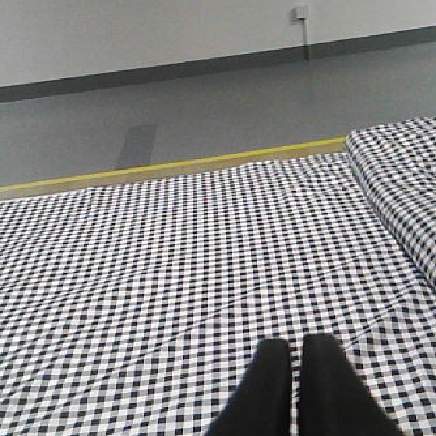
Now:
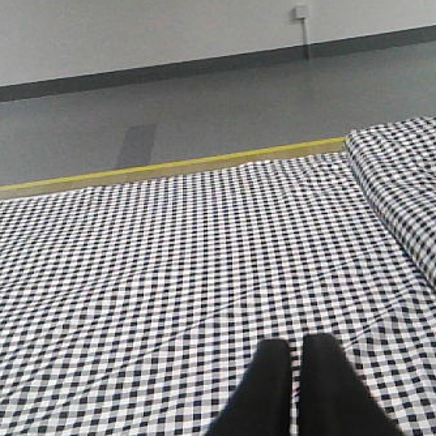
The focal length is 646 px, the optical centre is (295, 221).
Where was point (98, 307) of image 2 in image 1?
[99, 307]
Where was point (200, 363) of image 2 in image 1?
[200, 363]
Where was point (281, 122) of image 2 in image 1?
[281, 122]
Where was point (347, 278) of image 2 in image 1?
[348, 278]
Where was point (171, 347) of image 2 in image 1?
[172, 348]
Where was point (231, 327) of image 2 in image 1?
[232, 327]
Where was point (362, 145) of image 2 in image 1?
[362, 145]
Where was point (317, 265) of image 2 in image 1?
[318, 265]
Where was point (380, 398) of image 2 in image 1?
[380, 398]
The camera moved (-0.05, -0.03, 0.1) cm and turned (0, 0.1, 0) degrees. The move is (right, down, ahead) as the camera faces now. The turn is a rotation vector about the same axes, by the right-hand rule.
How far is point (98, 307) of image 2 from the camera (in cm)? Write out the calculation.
Same point in image 1: (99, 307)
Lens distortion: small
Without the rotation = (99, 307) rotated by (0, -0.1, 0) degrees = (98, 307)
Disparity in x = 98 − 98 = 0 px, too small to triangulate
Depth ≈ 102.4 cm
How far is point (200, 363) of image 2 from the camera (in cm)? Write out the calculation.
Same point in image 1: (200, 363)
Lens distortion: small
Without the rotation = (200, 363) rotated by (0, -0.1, 0) degrees = (199, 363)
Disparity in x = 199 − 200 = -1 px, too small to triangulate
Depth ≈ 86.4 cm
